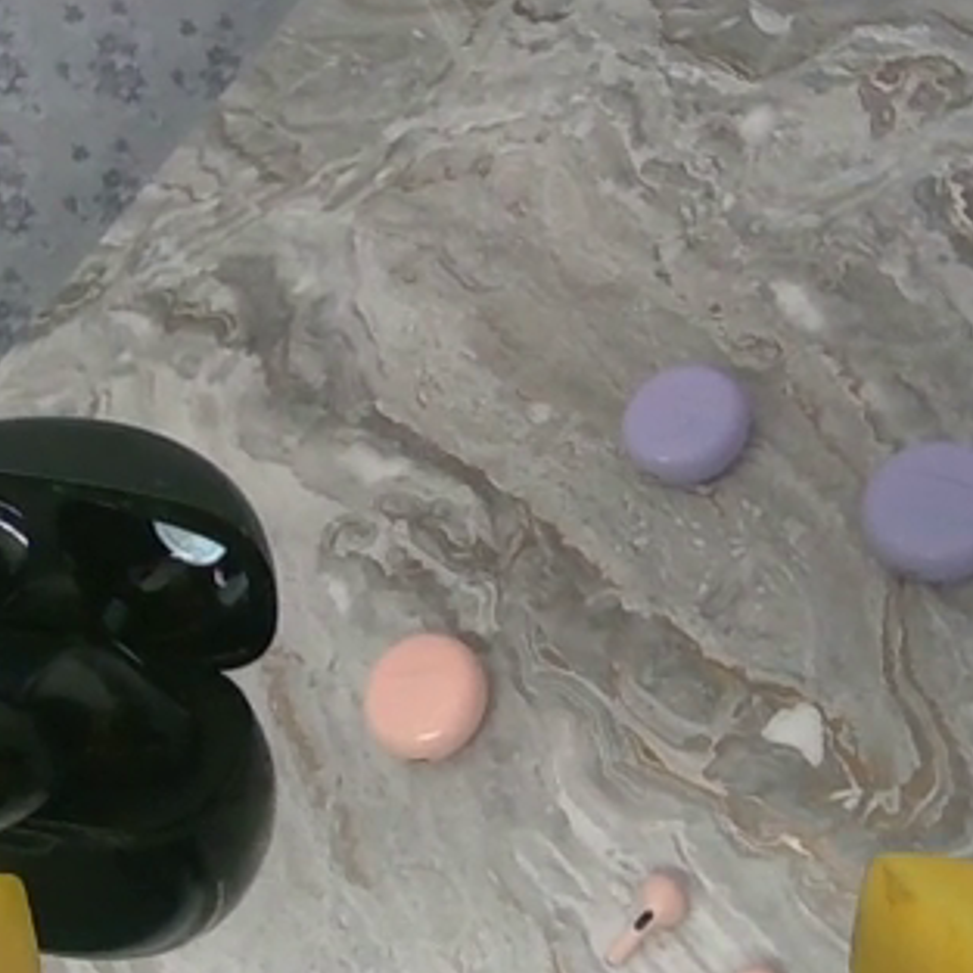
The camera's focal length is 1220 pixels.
<question>After a left-right flip of the image, is the pink disc at (430, 685) to the right or left of the small lilac disc at (685, 427)?</question>
<answer>Right</answer>
<question>If the pink disc at (430, 685) and the small lilac disc at (685, 427) were accidentally swapped, on which side of the small lilac disc at (685, 427) would the pink disc at (430, 685) then be, left or right?</question>
<answer>Right</answer>
<question>A horizontal line sweeps down the photo from the top edge. Which of the small lilac disc at (685, 427) or the pink disc at (430, 685) does it touch first?</question>
<answer>The small lilac disc</answer>
